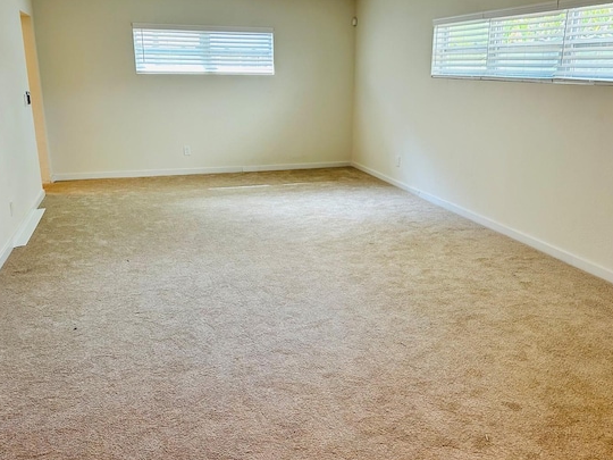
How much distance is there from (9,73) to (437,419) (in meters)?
4.56

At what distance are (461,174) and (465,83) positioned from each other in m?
0.88

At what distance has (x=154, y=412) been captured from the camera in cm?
217

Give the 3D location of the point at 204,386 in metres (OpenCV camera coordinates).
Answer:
(-0.47, 0.73, 2.34)

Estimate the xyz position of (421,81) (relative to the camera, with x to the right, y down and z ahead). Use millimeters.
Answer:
(1276, -1647, 5396)

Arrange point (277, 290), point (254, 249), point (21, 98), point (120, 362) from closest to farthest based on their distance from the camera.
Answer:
point (120, 362), point (277, 290), point (254, 249), point (21, 98)

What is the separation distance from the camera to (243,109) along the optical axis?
22.3 feet

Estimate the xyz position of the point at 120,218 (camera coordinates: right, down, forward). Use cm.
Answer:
(-180, -11, 486)

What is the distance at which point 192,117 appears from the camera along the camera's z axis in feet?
21.7

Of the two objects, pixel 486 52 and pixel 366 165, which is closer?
pixel 486 52

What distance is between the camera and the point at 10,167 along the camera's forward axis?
4241 millimetres

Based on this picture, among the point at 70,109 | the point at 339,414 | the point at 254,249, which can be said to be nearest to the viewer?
the point at 339,414

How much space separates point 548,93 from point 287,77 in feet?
12.8

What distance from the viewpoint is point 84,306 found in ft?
10.2

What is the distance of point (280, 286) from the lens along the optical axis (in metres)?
3.37

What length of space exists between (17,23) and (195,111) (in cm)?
224

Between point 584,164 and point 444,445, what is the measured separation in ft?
8.26

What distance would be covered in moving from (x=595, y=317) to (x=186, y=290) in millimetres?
2559

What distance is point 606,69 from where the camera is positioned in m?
3.24

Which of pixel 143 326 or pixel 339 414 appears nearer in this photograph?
pixel 339 414

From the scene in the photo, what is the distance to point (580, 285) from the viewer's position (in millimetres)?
3352

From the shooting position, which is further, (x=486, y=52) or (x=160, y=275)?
(x=486, y=52)

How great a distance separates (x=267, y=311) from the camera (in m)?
3.04
